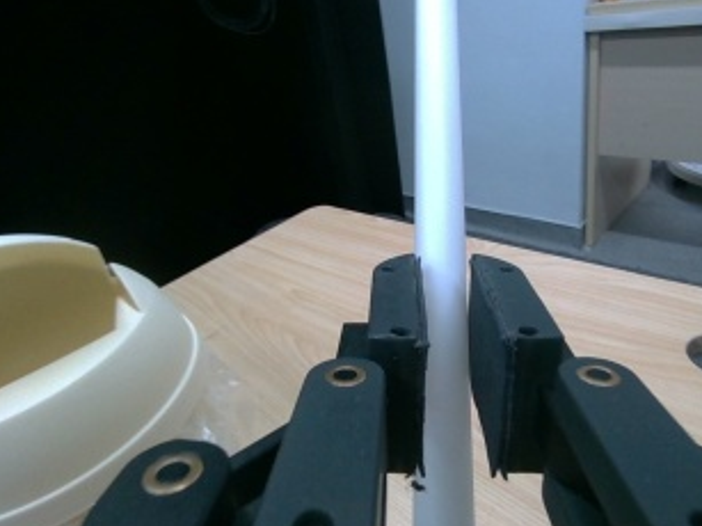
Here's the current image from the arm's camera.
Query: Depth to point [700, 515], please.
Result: 43 mm.
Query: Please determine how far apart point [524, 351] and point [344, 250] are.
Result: 543 mm.
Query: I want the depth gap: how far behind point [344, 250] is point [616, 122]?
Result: 768 mm.
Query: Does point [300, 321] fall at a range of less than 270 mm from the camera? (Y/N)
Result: N.
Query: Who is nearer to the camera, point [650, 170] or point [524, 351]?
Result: Point [524, 351].
